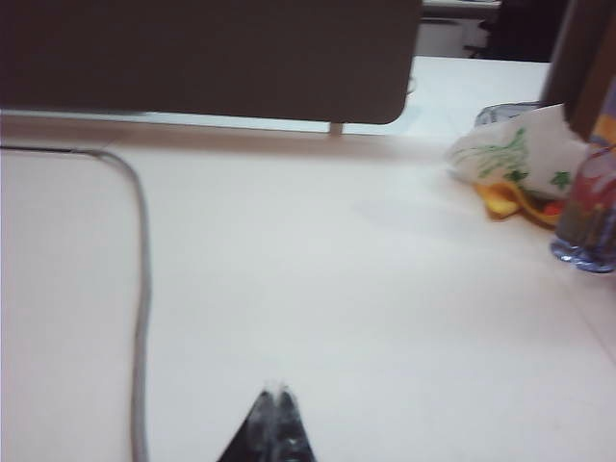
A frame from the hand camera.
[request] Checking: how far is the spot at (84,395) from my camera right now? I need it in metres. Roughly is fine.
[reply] 0.27m
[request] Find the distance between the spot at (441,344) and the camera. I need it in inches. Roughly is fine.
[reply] 12in
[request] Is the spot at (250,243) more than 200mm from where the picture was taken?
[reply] yes
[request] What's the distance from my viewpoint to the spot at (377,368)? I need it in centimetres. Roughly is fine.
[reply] 29cm
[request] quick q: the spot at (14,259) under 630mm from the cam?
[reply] yes
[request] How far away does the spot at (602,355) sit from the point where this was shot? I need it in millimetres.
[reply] 307mm
